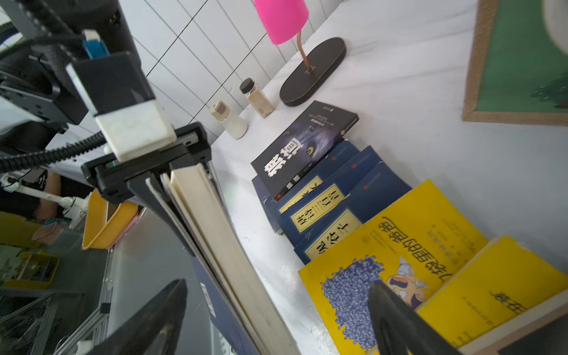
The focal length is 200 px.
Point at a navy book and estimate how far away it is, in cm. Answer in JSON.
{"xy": [381, 188], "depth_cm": 28.3}
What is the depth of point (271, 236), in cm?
40.7
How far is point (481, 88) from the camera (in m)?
0.251
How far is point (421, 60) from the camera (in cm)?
38.8
